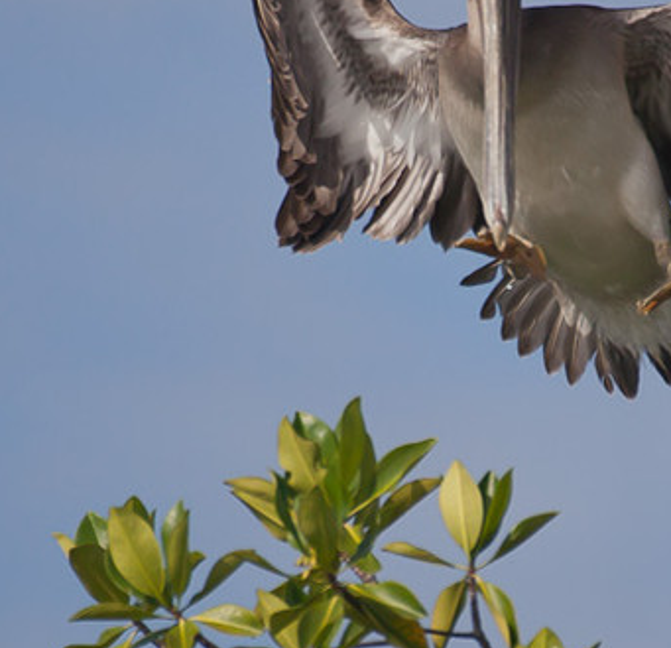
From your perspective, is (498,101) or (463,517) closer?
(463,517)

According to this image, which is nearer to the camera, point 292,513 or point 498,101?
point 292,513

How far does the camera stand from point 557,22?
44.3 ft

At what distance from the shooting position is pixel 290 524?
24.5 ft

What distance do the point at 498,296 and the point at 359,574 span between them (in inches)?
303

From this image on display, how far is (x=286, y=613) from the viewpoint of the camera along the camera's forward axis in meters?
7.19

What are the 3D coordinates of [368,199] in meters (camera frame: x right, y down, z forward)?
(0.14, -0.52, 14.89)

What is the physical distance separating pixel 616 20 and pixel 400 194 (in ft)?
5.21

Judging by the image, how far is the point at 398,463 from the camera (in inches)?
299

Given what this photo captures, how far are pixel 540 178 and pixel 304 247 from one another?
161 centimetres

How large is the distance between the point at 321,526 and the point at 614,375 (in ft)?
25.5

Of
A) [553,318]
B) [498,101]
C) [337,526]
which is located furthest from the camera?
[553,318]

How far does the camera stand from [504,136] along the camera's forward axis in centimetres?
1252

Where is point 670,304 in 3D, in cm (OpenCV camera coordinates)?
(135, -8, 1441)

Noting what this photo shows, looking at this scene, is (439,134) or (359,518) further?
(439,134)

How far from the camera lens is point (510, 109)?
12694 millimetres

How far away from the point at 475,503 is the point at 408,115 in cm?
732

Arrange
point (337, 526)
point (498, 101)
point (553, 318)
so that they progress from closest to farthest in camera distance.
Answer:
point (337, 526)
point (498, 101)
point (553, 318)

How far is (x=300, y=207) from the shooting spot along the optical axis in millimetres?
14784

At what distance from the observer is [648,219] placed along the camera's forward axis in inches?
528

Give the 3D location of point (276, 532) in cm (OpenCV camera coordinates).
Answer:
(-13, 44, 759)

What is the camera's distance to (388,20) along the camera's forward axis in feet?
47.4

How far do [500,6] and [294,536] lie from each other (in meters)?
5.79
